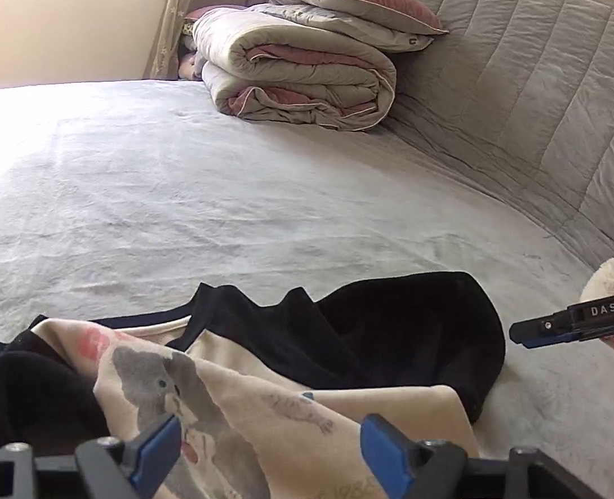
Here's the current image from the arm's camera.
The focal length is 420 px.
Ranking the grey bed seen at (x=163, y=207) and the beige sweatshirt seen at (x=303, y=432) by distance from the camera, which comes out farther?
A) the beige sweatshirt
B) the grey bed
B
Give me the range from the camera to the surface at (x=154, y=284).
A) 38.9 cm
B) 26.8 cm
A
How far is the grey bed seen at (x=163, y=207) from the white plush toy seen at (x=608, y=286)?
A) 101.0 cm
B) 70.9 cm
B
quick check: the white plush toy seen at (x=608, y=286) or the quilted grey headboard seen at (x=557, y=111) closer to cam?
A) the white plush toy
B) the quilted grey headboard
A
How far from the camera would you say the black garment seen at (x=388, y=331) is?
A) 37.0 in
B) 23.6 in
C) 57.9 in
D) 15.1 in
D
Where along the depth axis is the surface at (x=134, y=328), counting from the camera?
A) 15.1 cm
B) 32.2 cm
B
